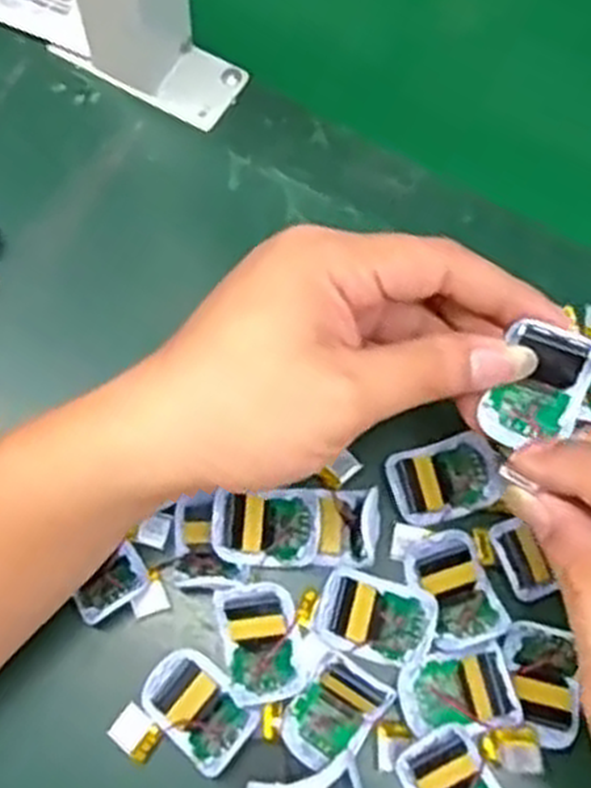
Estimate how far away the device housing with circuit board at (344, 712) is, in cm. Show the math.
Edges: (366, 672), (299, 763)
Real span ~ 4.1 cm
Span in pixels = sqrt((366 - 299)**2 + (763 - 672)**2) = 113 px
Focal length ~ 960 px
Distance from the camera = focal length * real span / span in pixels = 960 * 4.1 / 113 = 34.8 cm
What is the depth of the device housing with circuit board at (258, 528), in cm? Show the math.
Edges: (211, 528), (318, 529)
Real span ~ 4.2 cm
Span in pixels = sqrt((318 - 211)**2 + (529 - 528)**2) = 107 px
Distance from the camera = focal length * real span / span in pixels = 960 * 4.2 / 107 = 37.7 cm
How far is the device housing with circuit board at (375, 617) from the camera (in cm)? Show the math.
Edges: (319, 602), (434, 636)
Real span ~ 4.6 cm
Span in pixels = sqrt((434 - 319)**2 + (636 - 602)**2) = 120 px
Distance from the camera = focal length * real span / span in pixels = 960 * 4.6 / 120 = 36.8 cm
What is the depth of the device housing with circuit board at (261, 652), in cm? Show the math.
Edges: (250, 584), (273, 702)
Real span ~ 4.6 cm
Span in pixels = sqrt((273 - 250)**2 + (702 - 584)**2) = 120 px
Distance from the camera = focal length * real span / span in pixels = 960 * 4.6 / 120 = 36.8 cm
